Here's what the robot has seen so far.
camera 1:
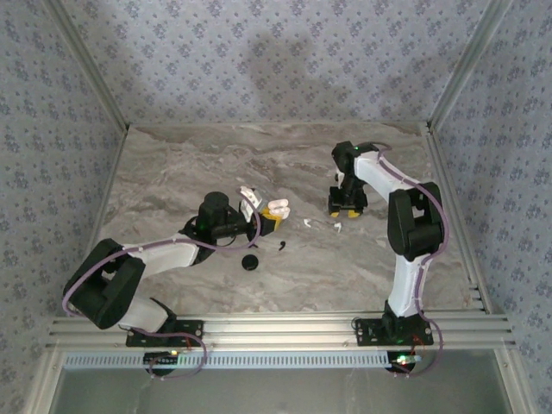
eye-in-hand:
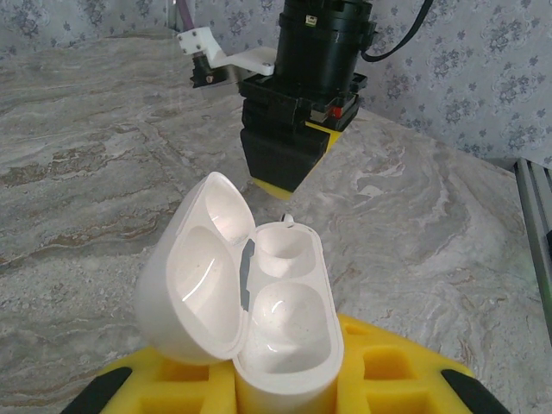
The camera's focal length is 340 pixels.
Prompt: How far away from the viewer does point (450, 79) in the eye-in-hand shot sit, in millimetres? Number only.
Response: 583

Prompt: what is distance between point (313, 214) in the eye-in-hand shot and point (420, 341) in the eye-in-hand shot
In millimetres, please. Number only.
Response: 155

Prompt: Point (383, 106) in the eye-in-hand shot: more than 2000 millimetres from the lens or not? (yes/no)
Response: No

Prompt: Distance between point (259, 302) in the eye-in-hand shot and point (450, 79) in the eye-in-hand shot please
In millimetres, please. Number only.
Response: 640

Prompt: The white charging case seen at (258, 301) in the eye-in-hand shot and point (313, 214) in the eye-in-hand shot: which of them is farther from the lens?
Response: point (313, 214) in the eye-in-hand shot

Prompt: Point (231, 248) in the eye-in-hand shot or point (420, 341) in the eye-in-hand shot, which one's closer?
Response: point (231, 248) in the eye-in-hand shot

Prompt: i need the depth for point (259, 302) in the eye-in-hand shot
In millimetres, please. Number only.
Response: 74

